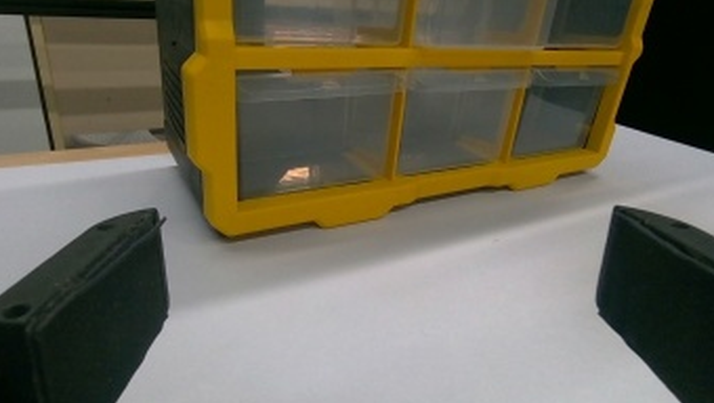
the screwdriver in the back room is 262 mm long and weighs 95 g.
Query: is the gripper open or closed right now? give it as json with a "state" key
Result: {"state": "open"}
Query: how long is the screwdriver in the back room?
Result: the screwdriver in the back room is 262 mm long.
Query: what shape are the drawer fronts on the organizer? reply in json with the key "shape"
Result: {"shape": "rectangular"}
Query: Depth estimate for the spot at pixel (x=498, y=131), please.
Result: The camera sees the spot at pixel (x=498, y=131) at a depth of 38.7 centimetres.
Query: What's the spatial distance between the organizer at pixel (x=213, y=156) and the spot at pixel (x=498, y=131)?
Result: The straight-line distance between the organizer at pixel (x=213, y=156) and the spot at pixel (x=498, y=131) is 24.3 centimetres.
Query: Range to the spot at pixel (x=57, y=217)?
Result: The spot at pixel (x=57, y=217) has a depth from the camera of 29.5 centimetres.
Query: camera to the organizer at pixel (x=213, y=156) distance pls
Result: From where the picture was taken, the organizer at pixel (x=213, y=156) is about 25.1 centimetres away.
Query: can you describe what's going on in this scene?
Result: a yellow and black organizer with clear plastic drawers is standing on a white surface. two dark gripper fingers reach in from the left and right edges, with nothing between them up close.
